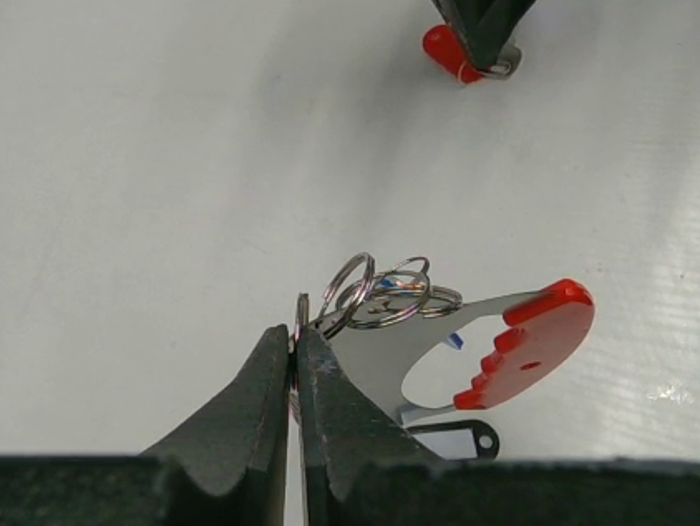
Input: Compare the depth of the point at 581,301 and the point at 588,279. Which is farther? Tell me briefly.
Output: the point at 588,279
Input: Find the real distance, not the image one, between the point at 516,14 and the point at 639,309. Give it in cm. Answer in a sentence.
Output: They're about 15.6 cm apart.
Input: What's the difference between how far the point at 573,211 is and how far the point at 685,412 is from the camera (cm)? Tell me briefly.
Output: 4.4 cm farther.
Input: Compare the point at 616,30 with the point at 639,309: which one is closer to the camera? Answer in a sentence.
Output: It's the point at 639,309.
Input: Compute the depth of the point at 516,14 in camera coordinates. Give it in cm. Answer in a sentence.
Output: It's 33.2 cm away.
Input: Between the point at 685,412 and the point at 588,279, how far is it (cm)? Tell me briefly.
Output: Roughly 7.0 cm.
